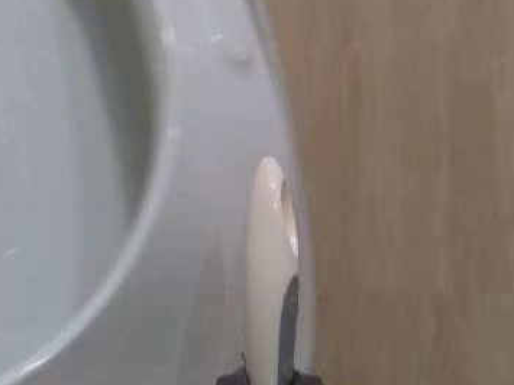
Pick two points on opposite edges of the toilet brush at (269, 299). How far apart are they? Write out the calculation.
Actual size ≈ 2.0 cm
Edges: (246, 299), (297, 301)
Apparent size = √((297 - 246)² + (301 - 299)²) = 51 px
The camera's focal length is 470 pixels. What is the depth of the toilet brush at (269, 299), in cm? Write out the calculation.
Distance from the camera = focal length × actual size / apparent size = 470 × 2.0 / 51 = 18.4 cm
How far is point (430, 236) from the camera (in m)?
0.503
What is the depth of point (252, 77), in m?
0.252
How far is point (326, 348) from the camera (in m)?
0.585
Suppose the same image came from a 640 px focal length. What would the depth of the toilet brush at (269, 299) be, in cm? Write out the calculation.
Distance from the camera = focal length × actual size / apparent size = 640 × 2.0 / 51 = 25.1 cm
